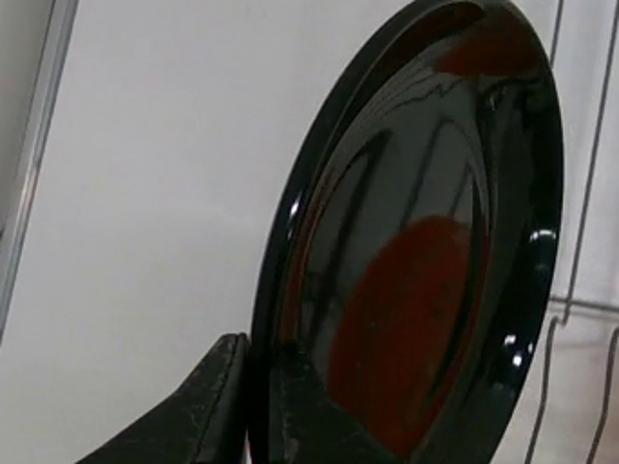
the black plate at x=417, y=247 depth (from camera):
186 mm
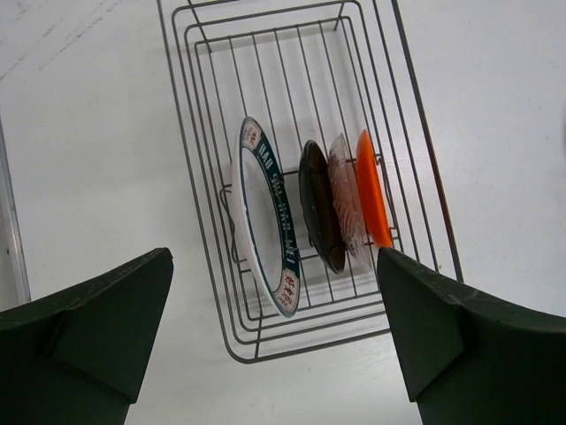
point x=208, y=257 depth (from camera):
447 mm
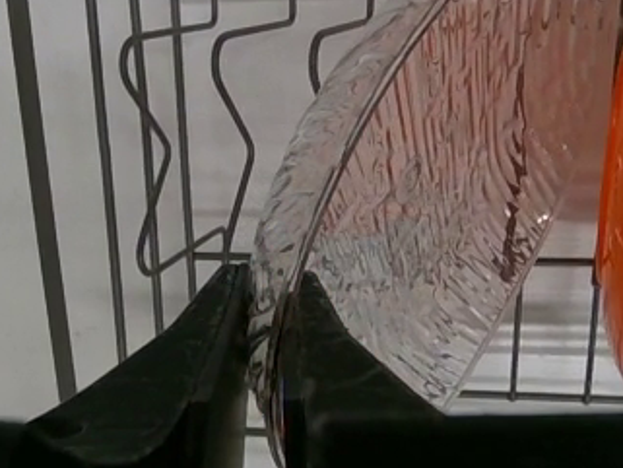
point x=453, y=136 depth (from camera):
193 mm
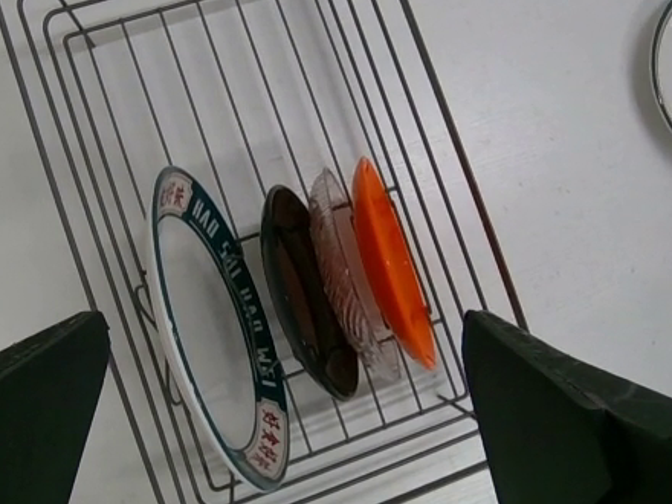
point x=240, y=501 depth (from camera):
449 mm
